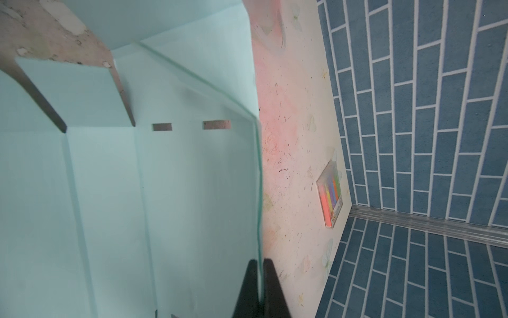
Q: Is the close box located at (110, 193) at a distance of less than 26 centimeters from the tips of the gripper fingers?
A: Yes.
